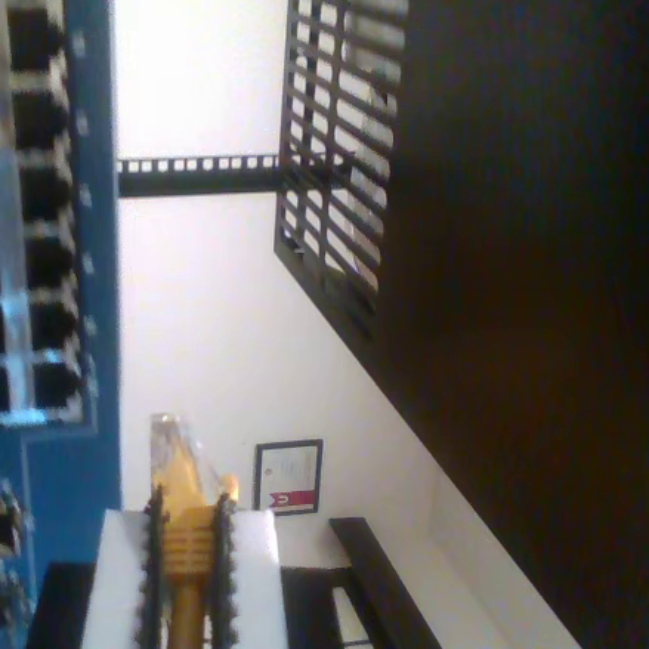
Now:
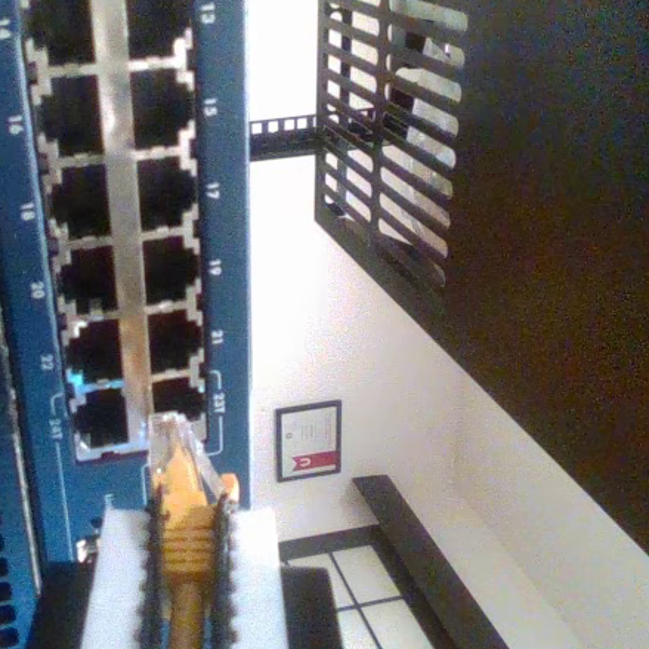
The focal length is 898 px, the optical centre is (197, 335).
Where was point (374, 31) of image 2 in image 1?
[328, 78]
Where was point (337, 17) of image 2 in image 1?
[302, 63]
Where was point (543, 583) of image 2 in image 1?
[511, 635]
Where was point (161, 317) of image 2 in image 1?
[41, 305]
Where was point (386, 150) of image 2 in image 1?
[335, 190]
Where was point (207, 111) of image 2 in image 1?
[80, 128]
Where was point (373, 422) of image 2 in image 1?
[352, 463]
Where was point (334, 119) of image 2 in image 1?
[296, 160]
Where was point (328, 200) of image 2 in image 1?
[287, 234]
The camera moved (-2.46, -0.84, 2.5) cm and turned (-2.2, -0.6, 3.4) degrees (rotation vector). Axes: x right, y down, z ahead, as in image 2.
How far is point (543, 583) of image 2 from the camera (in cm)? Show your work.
Match in image 1: (511, 635)
Lens distortion: small
With the camera's turn undone = (511, 635) rotated by (2.2, 0.6, -3.4) degrees = (534, 579)
Parallax in x = 534 - 543 = -9 px, too small to triangulate
Estimated depth ≈ 353.8 cm
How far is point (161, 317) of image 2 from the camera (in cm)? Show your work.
Match in image 1: (41, 305)
Lens distortion: small
With the camera's turn undone = (41, 305) rotated by (2.2, 0.6, -3.4) degrees = (48, 280)
Parallax in x = 48 - 161 = -113 px
Pixels from centre = 48 - 197 = -149 px
Depth = (focal length × move right - pixels from centre × move ahead) / parallax = (898 × (-2.46) - (-149) × 2.5) / (-113) = (-2209.08 - (-372.5)) / (-113) = -1836.58 / (-113) = 16.3 cm
